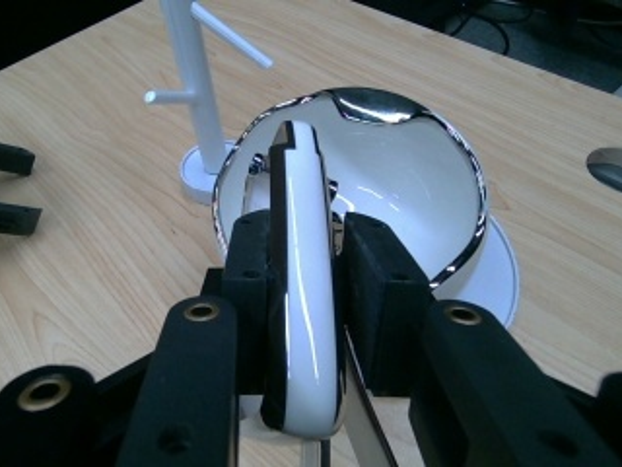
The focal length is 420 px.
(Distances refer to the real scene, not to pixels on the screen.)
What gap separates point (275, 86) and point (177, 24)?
0.184 meters

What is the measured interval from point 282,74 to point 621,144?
11.55 inches

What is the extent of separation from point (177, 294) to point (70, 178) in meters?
0.159

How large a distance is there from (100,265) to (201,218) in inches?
3.13

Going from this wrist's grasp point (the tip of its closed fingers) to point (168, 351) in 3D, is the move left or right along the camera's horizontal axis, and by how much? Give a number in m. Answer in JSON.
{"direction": "left", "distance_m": 0.020}

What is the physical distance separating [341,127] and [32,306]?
0.236 metres

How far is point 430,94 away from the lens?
39.6cm

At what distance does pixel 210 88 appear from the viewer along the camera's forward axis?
0.270 metres

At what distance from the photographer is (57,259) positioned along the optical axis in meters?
0.293

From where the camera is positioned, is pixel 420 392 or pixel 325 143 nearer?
pixel 420 392

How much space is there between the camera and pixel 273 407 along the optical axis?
0.247 ft

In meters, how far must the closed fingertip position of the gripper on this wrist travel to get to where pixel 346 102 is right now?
0.117

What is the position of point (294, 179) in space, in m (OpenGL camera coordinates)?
(-0.004, 0.012, -0.095)

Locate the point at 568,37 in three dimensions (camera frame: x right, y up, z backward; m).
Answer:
(0.920, 0.703, -1.597)

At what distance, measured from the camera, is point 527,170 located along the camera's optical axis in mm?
339

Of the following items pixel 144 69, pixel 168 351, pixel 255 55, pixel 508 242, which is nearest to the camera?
pixel 168 351

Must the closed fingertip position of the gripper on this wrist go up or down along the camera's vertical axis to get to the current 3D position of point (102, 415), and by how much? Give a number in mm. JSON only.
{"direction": "down", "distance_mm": 21}

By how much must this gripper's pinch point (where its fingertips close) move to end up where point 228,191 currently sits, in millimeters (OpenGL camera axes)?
(-42, 28, -106)

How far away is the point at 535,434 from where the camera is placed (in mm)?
51

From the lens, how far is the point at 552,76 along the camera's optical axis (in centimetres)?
40.7

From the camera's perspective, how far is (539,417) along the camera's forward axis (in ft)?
0.176

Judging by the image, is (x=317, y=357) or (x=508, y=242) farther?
(x=508, y=242)

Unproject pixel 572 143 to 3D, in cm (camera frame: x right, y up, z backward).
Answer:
(20.8, 7.3, -35.6)

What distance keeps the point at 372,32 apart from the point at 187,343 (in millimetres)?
468

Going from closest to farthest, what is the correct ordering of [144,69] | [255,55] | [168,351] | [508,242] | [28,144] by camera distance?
[168,351] < [255,55] < [508,242] < [28,144] < [144,69]

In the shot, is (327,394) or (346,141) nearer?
(327,394)

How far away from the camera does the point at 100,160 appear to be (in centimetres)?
35.3
